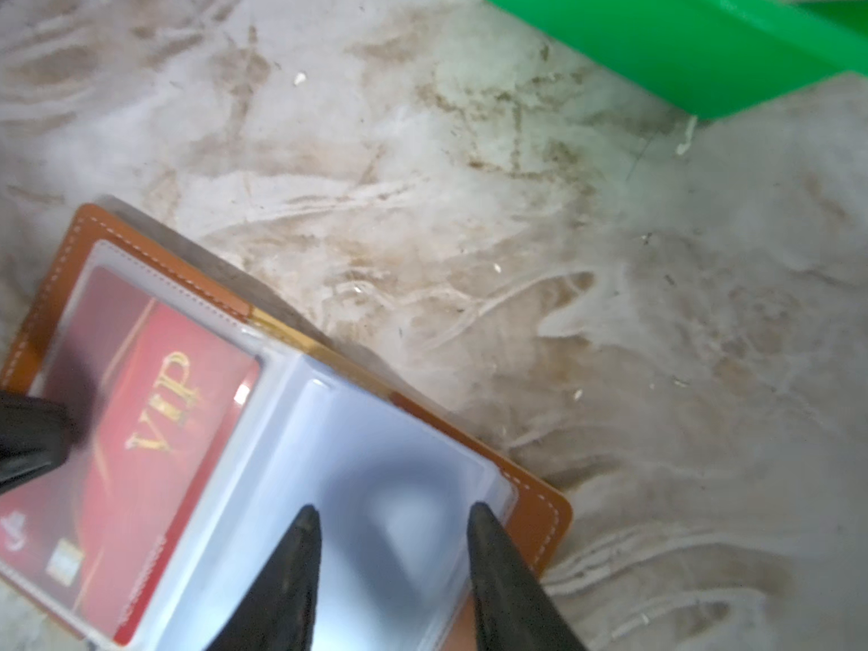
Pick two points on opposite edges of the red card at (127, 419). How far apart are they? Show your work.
Actual size ≈ 8.5 cm
Opposite edges: (43, 592), (180, 313)
Size in pixels = √((180 - 43)² + (592 - 313)²) = 311 px
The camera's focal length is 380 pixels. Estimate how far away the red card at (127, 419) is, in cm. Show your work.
Depth = focal length × actual size / size in pixels = 380 × 8.5 / 311 = 10.4 cm
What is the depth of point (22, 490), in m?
0.107
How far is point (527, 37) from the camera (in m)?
0.107
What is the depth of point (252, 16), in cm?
11.0
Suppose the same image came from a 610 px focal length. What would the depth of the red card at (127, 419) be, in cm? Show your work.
Depth = focal length × actual size / size in pixels = 610 × 8.5 / 311 = 16.7 cm
